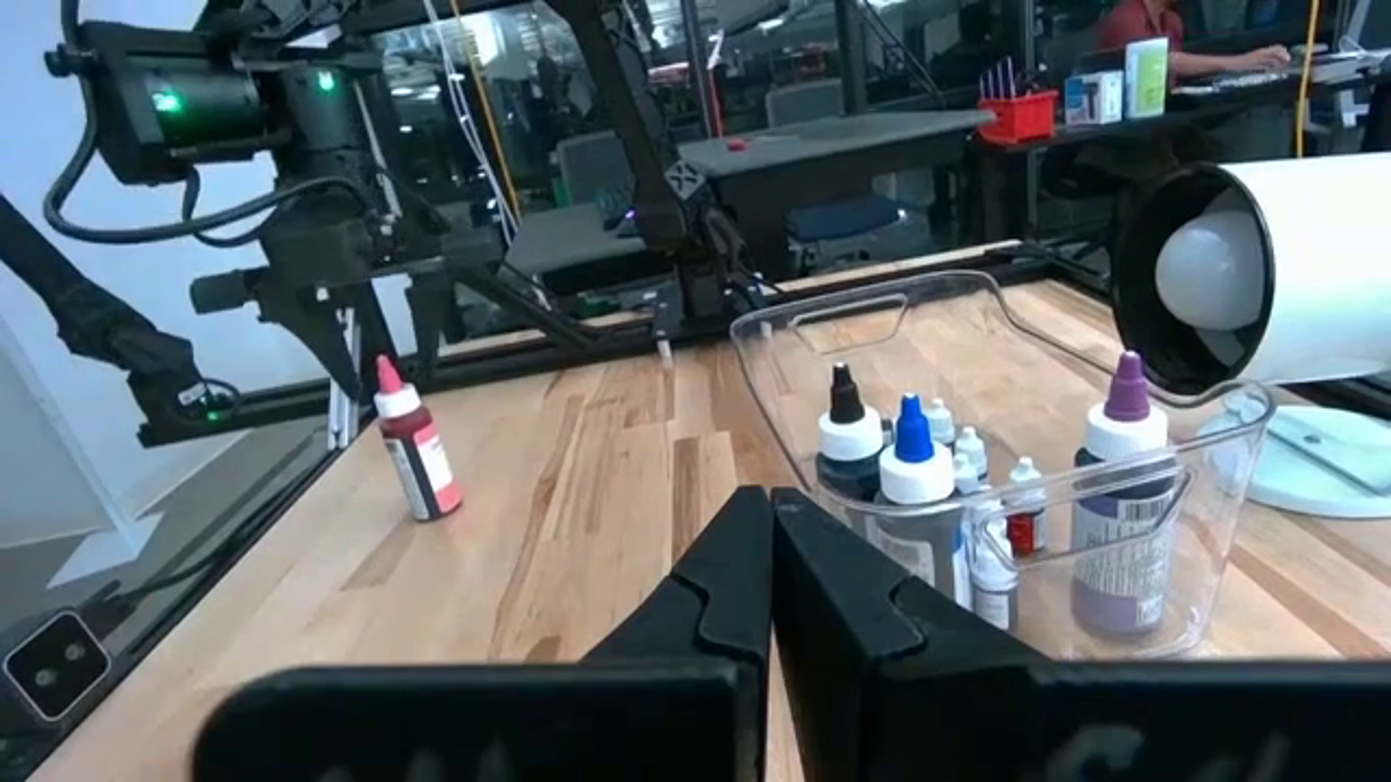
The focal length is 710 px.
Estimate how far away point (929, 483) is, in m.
0.265
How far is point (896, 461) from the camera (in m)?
0.271
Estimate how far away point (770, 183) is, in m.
1.117
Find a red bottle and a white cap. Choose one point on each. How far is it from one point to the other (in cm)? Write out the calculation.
Red bottle: at (403, 415), depth ≈ 47.5 cm
White cap: at (968, 444), depth ≈ 37.9 cm
Gap across the image ≈ 34.6 cm
Depth gap = 47.5 − 37.9 = 9.6 cm
Distance = √(gap across the image² + depth gap²) = √(34.6² + 9.6²) = 35.9 cm
